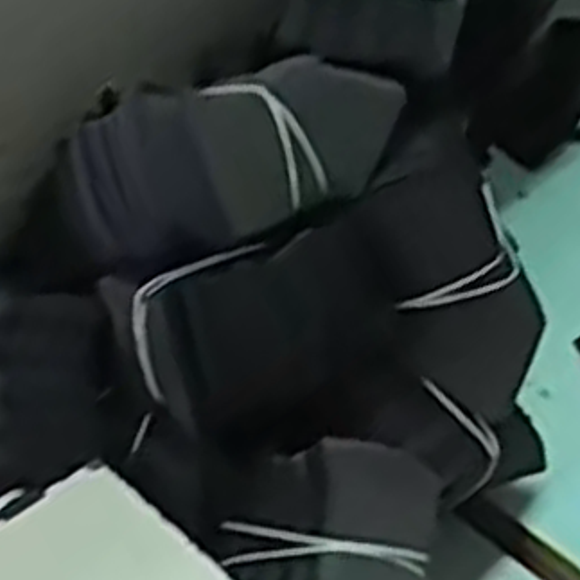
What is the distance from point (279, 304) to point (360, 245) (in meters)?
0.079

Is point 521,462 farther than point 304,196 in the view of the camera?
Yes

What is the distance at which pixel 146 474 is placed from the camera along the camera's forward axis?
27.15 inches

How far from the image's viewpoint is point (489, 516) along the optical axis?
776mm

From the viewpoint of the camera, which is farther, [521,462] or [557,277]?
[557,277]

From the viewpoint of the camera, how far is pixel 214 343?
619 mm

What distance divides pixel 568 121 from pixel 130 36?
0.394 m

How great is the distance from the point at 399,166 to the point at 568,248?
0.318 meters

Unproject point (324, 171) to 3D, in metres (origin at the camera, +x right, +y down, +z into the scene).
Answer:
(0.017, -0.061, 0.664)

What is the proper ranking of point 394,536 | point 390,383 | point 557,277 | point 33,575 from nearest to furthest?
point 33,575 → point 394,536 → point 390,383 → point 557,277

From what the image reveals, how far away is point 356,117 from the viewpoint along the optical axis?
2.218 ft

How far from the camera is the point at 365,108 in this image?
67.9cm

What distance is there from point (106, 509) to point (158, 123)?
190 millimetres

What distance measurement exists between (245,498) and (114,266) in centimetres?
14.3

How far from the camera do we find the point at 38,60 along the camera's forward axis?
2.791 feet

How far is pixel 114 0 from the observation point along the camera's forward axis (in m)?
0.804

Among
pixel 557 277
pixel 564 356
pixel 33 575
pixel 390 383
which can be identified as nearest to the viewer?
pixel 33 575

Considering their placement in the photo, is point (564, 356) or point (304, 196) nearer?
point (304, 196)

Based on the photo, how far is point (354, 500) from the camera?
0.614 meters

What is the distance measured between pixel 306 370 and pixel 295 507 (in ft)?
0.241

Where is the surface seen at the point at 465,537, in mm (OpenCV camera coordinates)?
(107, 151, 777)

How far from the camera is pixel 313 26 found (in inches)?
29.33

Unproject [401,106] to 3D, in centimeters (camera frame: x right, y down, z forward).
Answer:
(5.9, -9.8, 69.0)
